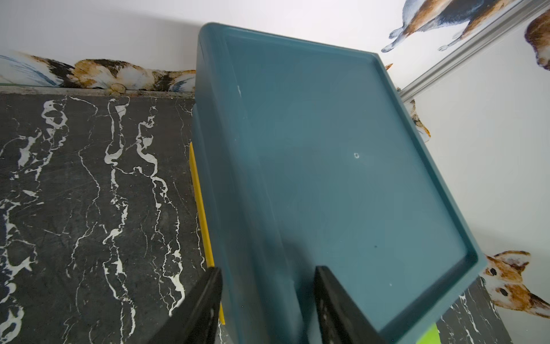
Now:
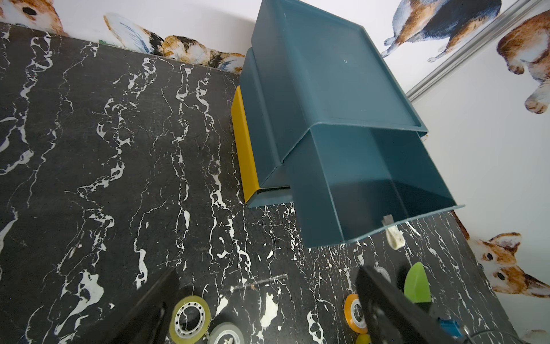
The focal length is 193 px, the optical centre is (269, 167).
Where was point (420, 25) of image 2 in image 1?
[437, 10]
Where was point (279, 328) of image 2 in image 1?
out of view
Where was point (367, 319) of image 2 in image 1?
on the gripper
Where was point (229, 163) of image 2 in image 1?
[193, 249]
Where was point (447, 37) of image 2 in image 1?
[466, 21]
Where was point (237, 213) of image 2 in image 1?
hidden
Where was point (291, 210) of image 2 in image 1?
hidden
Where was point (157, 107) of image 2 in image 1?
[73, 188]
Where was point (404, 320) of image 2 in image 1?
on the gripper
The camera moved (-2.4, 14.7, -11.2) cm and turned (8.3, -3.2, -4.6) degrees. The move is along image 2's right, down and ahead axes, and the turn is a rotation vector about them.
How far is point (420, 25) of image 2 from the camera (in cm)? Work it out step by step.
Same point in image 1: (437, 10)
Lens distortion: small, but non-square pixels can throw off triangulation
Depth by eye ≈ 51.7 cm
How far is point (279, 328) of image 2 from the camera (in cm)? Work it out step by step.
Same point in image 1: out of view, so can't triangulate
Depth by eye ≈ 28.8 cm
